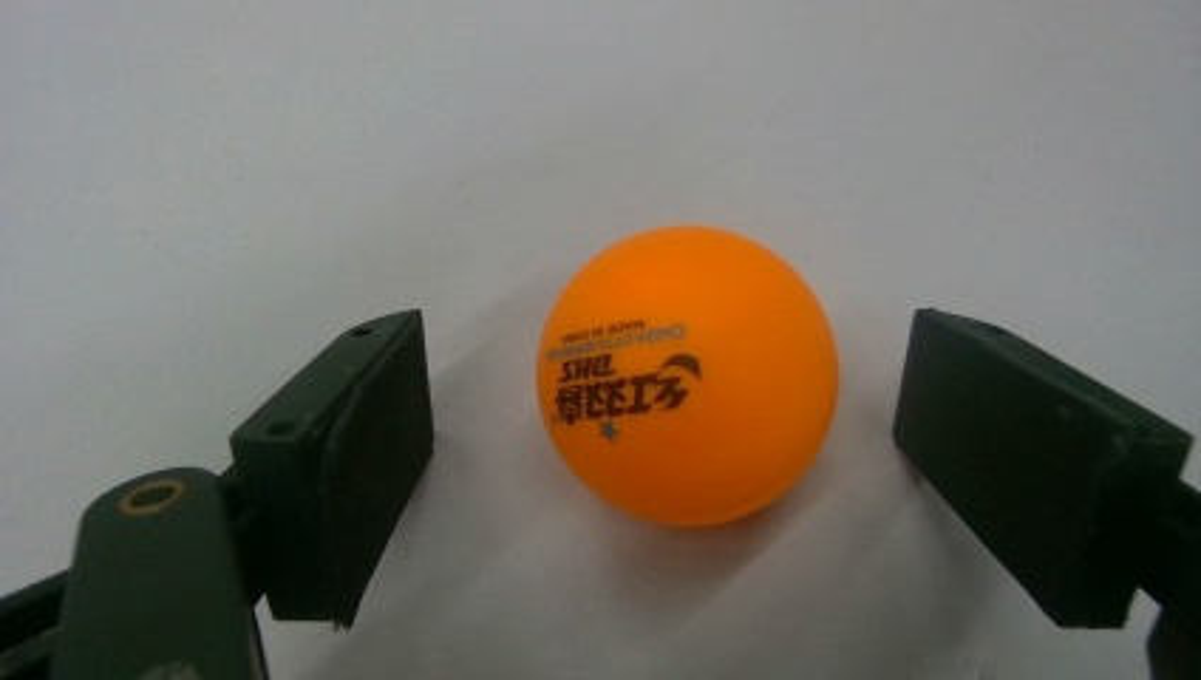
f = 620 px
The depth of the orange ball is 6.6 centimeters.
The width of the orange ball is 3.7 centimeters.
